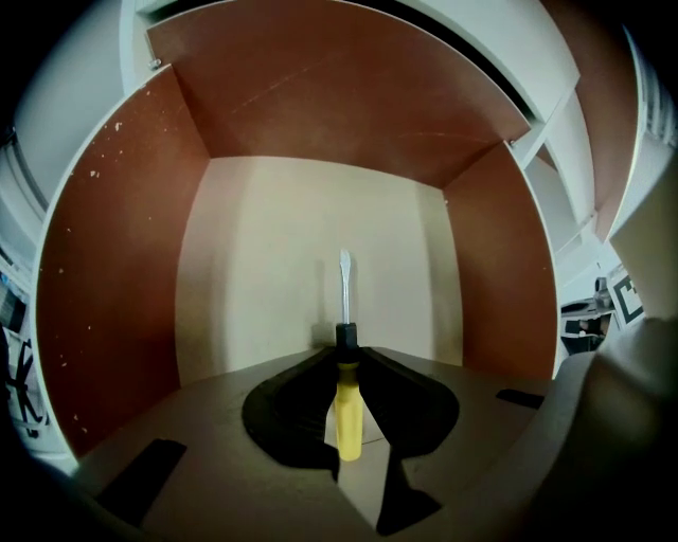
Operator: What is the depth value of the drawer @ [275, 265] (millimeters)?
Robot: About 117 mm.
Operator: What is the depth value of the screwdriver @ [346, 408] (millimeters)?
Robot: About 96 mm.
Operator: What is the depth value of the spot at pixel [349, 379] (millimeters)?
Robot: About 96 mm.
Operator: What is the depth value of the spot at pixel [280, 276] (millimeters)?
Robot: About 116 mm.
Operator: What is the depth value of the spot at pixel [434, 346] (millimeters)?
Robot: About 137 mm.
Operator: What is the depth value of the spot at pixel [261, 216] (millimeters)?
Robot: About 120 mm.
